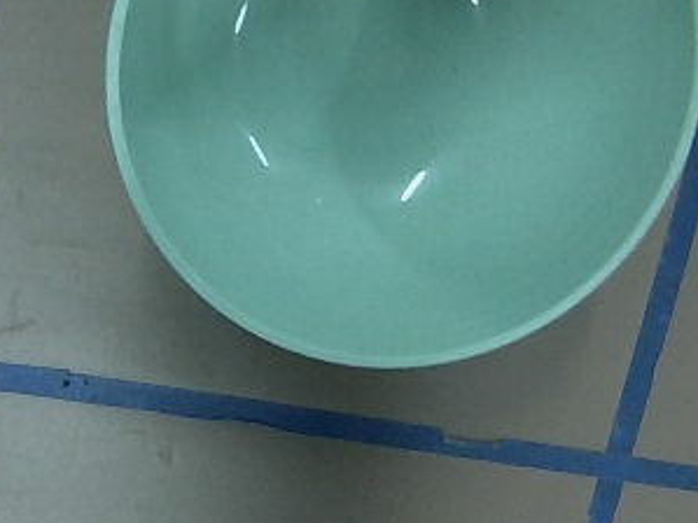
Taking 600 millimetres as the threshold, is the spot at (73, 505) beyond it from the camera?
no
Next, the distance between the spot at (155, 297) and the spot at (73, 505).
Taking depth into account, the spot at (155, 297) and the spot at (73, 505) are 80 millimetres apart.
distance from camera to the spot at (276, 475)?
The range from the camera to the spot at (276, 475) is 381 millimetres.
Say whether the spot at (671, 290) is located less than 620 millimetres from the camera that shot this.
yes
